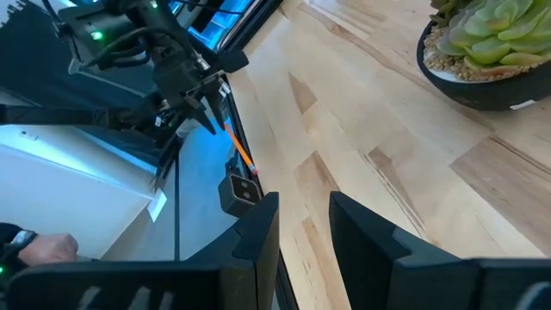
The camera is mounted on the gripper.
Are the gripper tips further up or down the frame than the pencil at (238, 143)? down
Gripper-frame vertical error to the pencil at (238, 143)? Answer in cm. down 9.1cm
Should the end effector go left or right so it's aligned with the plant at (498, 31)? right
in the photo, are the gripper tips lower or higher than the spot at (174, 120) lower
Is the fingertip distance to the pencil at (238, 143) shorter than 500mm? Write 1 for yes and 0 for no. 1
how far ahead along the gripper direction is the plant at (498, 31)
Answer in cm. about 8.4cm
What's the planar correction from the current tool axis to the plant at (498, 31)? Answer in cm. right 11.8cm; up 6.7cm
